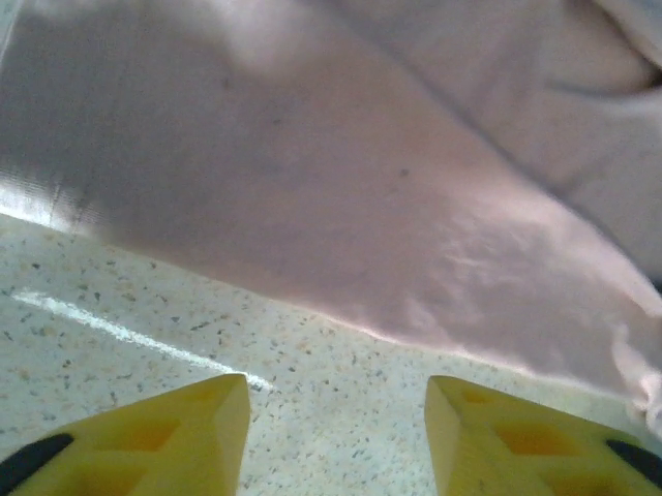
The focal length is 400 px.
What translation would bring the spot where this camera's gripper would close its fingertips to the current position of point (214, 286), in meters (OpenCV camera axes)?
(-0.046, -0.019, 0.061)

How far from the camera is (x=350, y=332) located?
0.193 meters

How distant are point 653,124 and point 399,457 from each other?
25.9cm

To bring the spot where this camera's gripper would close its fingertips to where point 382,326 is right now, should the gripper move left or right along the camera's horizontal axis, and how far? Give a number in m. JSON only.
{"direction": "right", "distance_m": 0.024}

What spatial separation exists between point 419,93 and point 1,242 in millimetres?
156

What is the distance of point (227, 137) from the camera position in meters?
0.138

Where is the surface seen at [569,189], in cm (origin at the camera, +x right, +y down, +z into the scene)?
(13.9, -3.4, 23.2)

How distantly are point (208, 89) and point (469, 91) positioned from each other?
0.368ft

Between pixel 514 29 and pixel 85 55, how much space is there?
0.554 ft

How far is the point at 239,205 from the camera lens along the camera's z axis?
14.8 centimetres

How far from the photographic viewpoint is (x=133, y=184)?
0.426 ft

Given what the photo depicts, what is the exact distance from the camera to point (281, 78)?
139 millimetres

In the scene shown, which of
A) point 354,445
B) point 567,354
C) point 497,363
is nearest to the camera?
point 354,445

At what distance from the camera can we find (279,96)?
0.463ft

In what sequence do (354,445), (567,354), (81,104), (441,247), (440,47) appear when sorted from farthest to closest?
(567,354)
(354,445)
(441,247)
(440,47)
(81,104)

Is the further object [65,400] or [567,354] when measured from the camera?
[567,354]

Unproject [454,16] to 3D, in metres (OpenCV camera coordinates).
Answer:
(0.050, -0.093, 0.161)

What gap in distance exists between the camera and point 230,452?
8.0 centimetres

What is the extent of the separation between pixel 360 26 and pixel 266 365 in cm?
14.2

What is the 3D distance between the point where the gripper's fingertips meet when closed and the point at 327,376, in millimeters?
107

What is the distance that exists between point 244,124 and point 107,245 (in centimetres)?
6.1

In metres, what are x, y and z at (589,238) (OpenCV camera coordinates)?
(0.167, -0.006, 0.257)

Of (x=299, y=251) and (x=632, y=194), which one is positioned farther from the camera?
(x=632, y=194)

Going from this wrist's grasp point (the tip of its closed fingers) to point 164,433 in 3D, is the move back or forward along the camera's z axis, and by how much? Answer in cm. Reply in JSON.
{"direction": "back", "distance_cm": 2.2}

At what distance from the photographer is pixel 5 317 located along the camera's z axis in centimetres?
12.6

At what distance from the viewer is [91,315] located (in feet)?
0.451

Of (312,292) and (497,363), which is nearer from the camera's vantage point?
(312,292)
